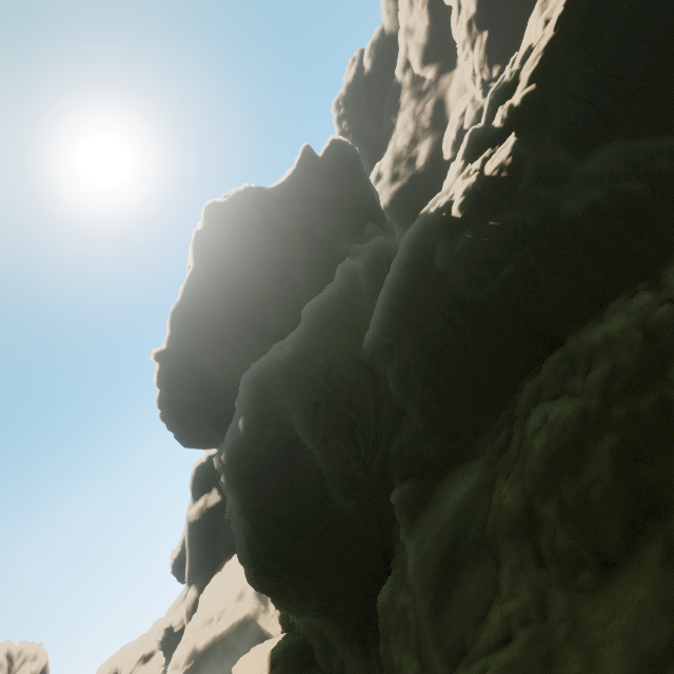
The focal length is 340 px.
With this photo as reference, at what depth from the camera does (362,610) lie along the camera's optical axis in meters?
22.4

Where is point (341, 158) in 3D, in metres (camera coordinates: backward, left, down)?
(-48.06, -0.68, -25.46)

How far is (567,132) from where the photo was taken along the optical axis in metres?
17.9

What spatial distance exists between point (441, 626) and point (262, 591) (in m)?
14.1

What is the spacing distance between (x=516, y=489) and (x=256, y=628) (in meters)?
76.0

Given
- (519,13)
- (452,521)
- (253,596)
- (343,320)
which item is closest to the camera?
(452,521)

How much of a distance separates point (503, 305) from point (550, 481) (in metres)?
8.62

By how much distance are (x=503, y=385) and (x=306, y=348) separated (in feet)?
39.9

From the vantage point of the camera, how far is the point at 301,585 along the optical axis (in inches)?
853

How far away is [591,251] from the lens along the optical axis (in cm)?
1417

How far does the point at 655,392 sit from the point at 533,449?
14.2 feet

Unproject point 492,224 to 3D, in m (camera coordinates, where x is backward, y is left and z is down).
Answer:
(-16.09, -7.42, -5.36)

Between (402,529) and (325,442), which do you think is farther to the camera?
(325,442)

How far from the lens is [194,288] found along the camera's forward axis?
136 feet

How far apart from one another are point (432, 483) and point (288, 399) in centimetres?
986

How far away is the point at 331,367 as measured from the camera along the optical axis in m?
22.0

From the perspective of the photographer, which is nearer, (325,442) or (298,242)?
(325,442)

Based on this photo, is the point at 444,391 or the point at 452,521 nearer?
the point at 452,521

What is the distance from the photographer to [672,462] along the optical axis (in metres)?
9.29

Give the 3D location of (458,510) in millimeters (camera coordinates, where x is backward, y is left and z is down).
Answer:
(-15539, -5609, 7988)

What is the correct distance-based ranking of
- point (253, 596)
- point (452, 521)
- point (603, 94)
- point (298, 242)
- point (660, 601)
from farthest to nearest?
point (253, 596)
point (298, 242)
point (603, 94)
point (452, 521)
point (660, 601)

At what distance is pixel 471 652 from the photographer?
11.1m

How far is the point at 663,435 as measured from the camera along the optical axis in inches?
379
